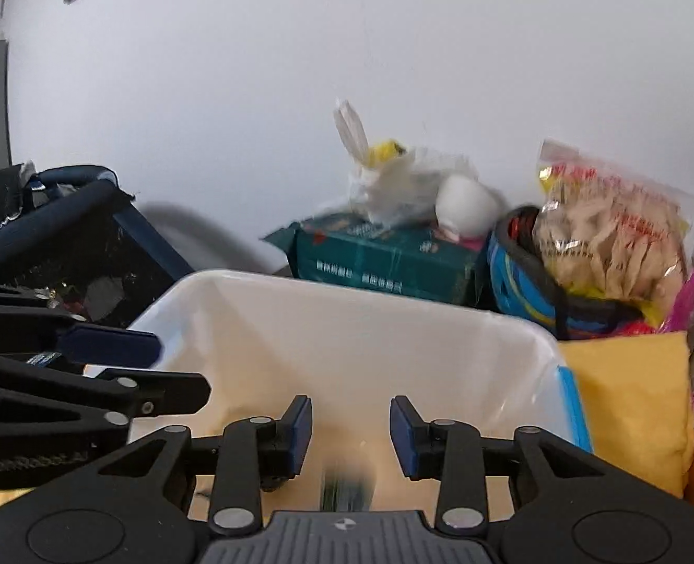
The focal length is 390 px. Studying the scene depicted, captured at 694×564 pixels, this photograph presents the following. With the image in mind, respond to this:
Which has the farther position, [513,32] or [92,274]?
[92,274]

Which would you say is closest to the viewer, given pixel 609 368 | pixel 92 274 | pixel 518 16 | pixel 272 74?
pixel 609 368

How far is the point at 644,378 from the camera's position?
275mm

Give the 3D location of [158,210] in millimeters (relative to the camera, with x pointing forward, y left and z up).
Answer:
(978, 520, 207)

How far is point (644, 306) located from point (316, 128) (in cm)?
59.4

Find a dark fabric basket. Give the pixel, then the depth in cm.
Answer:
(69,245), 46.3 cm

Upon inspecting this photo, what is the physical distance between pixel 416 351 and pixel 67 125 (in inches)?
59.69

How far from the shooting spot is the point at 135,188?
3.264 feet

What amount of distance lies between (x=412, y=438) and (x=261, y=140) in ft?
2.447

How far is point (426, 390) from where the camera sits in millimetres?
269

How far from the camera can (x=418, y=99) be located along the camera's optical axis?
56.7cm

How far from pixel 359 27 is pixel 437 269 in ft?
1.426

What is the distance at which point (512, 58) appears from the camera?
46.9 centimetres

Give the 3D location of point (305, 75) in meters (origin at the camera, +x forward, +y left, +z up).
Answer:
(0.638, 0.076, 0.377)

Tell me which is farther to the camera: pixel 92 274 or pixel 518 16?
pixel 92 274

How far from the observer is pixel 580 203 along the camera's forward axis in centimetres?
41.8

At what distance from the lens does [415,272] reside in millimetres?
479

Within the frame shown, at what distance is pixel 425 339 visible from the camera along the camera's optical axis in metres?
0.252
